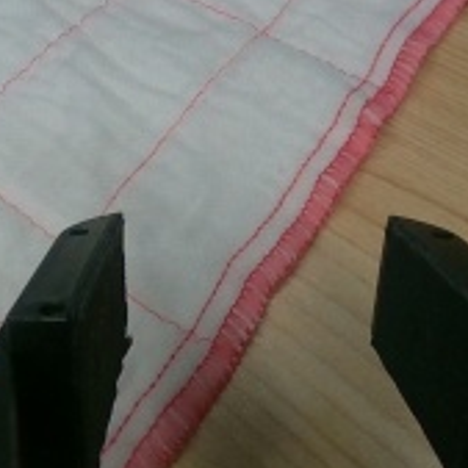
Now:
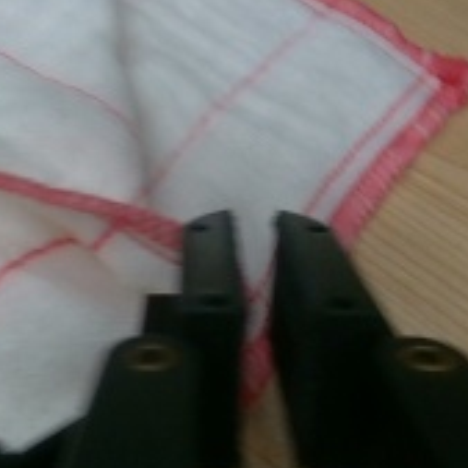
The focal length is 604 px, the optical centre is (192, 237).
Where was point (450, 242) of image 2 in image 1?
out of view
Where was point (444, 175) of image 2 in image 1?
out of view
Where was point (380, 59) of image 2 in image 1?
out of view
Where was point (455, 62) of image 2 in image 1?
out of view
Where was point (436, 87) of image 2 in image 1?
out of view
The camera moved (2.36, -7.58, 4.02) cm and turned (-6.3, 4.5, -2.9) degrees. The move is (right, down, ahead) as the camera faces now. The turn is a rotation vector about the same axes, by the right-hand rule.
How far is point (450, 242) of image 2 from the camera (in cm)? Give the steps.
Same point in image 1: out of view, so can't triangulate
Estimated depth: about 14.4 cm
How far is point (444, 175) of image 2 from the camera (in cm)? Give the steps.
Same point in image 1: out of view, so can't triangulate
Estimated depth: about 15.3 cm
